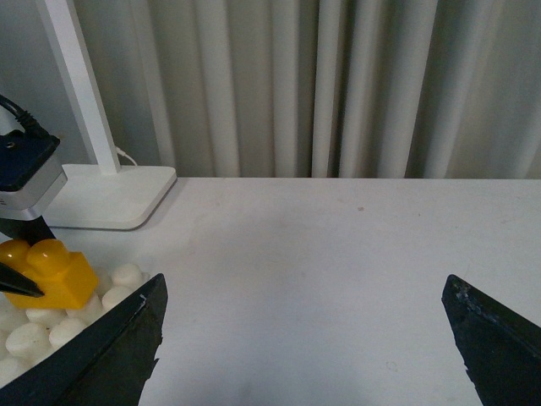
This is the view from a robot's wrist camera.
### Looking at the image, is the yellow block situated on the gripper's left or right?
A. left
B. right
A.

### What's the along-axis gap between the gripper tips and the yellow block?
A. 42.0 cm
B. 22.7 cm
C. 6.7 cm
D. 12.3 cm
D.

